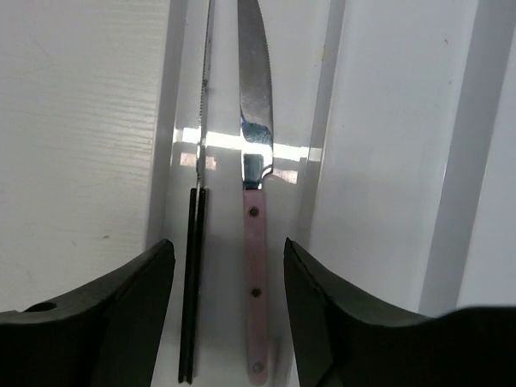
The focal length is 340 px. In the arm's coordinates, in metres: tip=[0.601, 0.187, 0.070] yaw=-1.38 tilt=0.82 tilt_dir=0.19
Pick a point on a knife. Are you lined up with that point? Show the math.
Knife: at (254, 66)
Spot straight below the gripper: (231, 234)
Error right in the picture ≈ 0.012 m
Error up in the picture ≈ 0.092 m
Picture right, in the arm's axes = (cos(yaw), sin(yaw)) = (cos(-1.38), sin(-1.38)) = (0.190, -0.982)
Picture up, in the arm's axes = (-sin(yaw), cos(yaw)) = (0.982, 0.190)
Move = error right · picture right + error up · picture up = 0.012 · (0.190, -0.982) + 0.092 · (0.982, 0.190) = (0.093, 0.006) m
New position = tip + move = (0.601, 0.187) + (0.093, 0.006) = (0.694, 0.193) m
Length of the move = √(0.093² + 0.006²) = 0.093 m
Lined up (within 0.02 m)? 0.093 ≥ 0.02, so no
